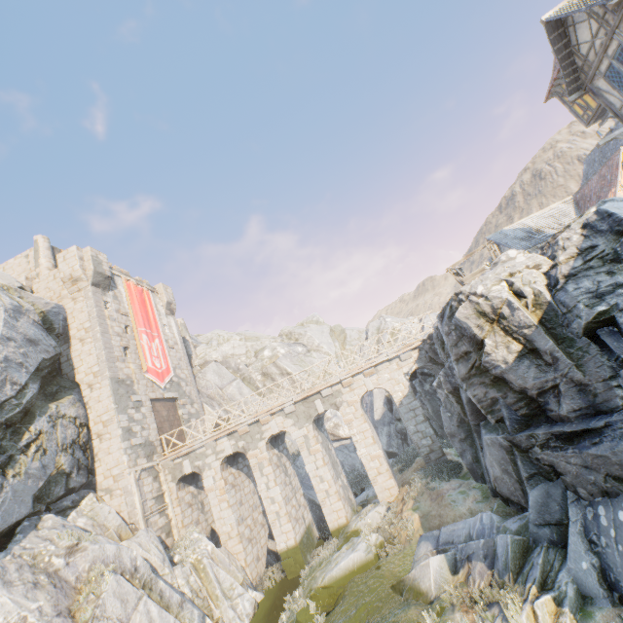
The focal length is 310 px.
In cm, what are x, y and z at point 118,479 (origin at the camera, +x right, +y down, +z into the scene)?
(-1036, 900, 1670)

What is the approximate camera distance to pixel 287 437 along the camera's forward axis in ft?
100.0

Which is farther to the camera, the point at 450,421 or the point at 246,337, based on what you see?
the point at 246,337

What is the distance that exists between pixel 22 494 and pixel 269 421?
10.6m

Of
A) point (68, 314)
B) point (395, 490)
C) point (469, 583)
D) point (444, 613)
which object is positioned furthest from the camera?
point (68, 314)

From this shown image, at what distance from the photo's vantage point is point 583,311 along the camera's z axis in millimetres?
7012

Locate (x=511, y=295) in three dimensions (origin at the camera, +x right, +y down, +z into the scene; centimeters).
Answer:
(562, -45, 875)

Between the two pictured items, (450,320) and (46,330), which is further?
(46,330)

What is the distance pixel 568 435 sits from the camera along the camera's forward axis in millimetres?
7777

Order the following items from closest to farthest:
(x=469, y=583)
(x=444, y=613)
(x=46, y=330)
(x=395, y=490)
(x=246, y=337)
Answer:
(x=444, y=613) < (x=469, y=583) < (x=395, y=490) < (x=46, y=330) < (x=246, y=337)

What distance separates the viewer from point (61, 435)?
1527 centimetres

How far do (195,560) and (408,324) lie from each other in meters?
32.1

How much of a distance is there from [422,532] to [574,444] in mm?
6989

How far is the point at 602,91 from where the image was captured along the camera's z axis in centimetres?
1398

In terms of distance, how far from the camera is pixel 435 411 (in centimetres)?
2014

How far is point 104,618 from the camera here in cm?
1028

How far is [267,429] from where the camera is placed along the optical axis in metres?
18.2

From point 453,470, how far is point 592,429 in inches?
339

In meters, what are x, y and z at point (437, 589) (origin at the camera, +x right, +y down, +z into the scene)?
(3.47, 7.65, 8.57)

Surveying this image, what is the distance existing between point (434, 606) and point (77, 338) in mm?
22037

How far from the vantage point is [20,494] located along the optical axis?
1159 centimetres

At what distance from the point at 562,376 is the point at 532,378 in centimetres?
66

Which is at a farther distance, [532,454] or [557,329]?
[532,454]
